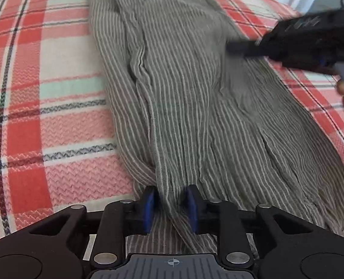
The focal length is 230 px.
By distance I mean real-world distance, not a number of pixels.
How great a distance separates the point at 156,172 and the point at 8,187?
118 mm

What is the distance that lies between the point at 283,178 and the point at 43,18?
36.0 centimetres

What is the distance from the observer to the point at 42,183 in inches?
5.91

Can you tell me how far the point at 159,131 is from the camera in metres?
0.176

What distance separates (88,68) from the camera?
223 mm

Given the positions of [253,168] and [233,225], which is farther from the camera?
[253,168]

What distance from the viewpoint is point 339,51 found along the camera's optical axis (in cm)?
12.0

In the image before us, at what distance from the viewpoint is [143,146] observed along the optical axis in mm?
175

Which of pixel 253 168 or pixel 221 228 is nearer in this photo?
pixel 221 228

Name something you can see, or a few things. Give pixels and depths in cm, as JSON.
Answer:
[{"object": "olive garment", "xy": [180, 91], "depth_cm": 20.3}]

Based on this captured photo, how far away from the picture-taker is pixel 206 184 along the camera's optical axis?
6.52 inches

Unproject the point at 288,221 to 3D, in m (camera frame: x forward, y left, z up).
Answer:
(0.083, -0.050, -0.035)

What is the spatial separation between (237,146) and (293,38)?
10.3 cm

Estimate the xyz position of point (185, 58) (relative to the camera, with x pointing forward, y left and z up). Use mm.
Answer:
(222, -14, 84)

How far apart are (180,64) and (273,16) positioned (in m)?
0.402

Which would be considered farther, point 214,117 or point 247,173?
point 214,117

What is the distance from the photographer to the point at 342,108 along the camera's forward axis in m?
0.320

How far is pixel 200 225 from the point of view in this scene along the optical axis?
97 mm
